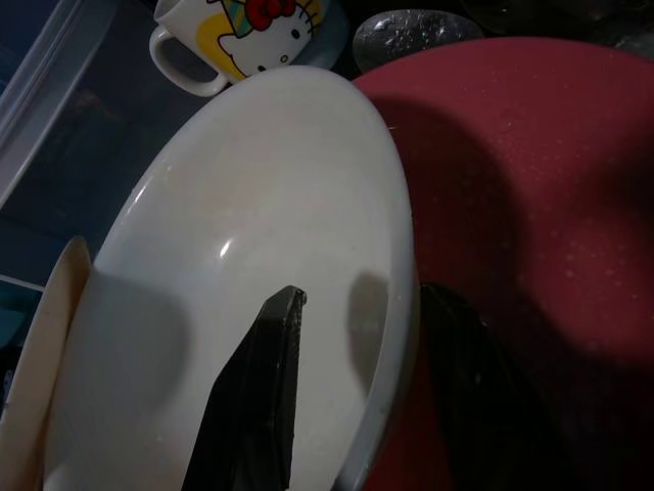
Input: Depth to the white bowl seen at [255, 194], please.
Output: 7.1 inches
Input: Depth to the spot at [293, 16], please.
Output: 8.6 inches
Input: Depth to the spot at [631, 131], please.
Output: 4.1 inches
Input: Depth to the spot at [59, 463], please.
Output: 5.9 inches
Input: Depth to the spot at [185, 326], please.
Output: 7.4 inches
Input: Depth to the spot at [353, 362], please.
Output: 5.2 inches
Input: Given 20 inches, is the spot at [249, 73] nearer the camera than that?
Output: yes
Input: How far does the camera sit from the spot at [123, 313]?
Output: 7.3 inches
